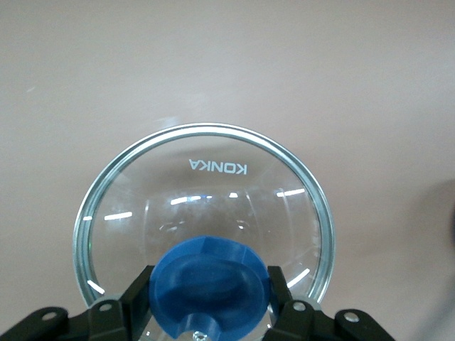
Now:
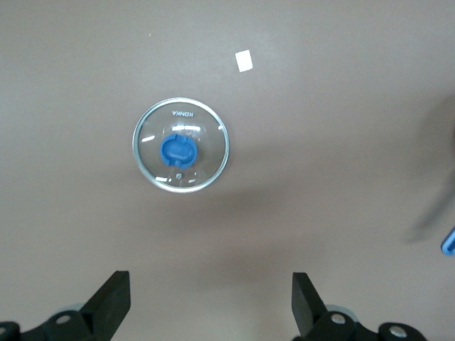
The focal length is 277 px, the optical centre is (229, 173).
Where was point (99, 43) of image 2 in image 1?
out of view
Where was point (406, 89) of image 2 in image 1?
[388, 174]
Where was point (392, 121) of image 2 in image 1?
[370, 214]
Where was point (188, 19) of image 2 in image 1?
[87, 73]
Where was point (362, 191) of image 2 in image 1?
[332, 304]
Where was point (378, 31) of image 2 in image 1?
[351, 100]
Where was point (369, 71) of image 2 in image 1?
[339, 150]
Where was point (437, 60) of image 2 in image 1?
[426, 139]
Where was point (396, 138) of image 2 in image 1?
[376, 236]
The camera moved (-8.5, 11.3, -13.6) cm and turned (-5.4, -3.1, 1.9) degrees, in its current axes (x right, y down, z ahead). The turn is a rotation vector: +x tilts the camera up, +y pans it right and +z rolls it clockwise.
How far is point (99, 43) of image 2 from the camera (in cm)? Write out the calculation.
Same point in image 1: out of view, so can't triangulate
Estimated depth ≈ 45.7 cm
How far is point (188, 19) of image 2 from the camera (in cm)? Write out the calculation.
Same point in image 1: (87, 73)
Lens distortion: small
Without the rotation = (87, 73) rotated by (5.4, 3.1, -1.9) degrees = (97, 50)
Shift in x = 97 - 188 = -91 px
Pixels from centre = 97 - 229 = -132 px
Depth = (focal length * move right - pixels from centre * move ahead) / shift = (277 * (-8.5) - (-132) * (-13.6)) / (-91) = (-2354.5 - 1795.2) / (-91) = -4149.7 / (-91) = 45.6 cm
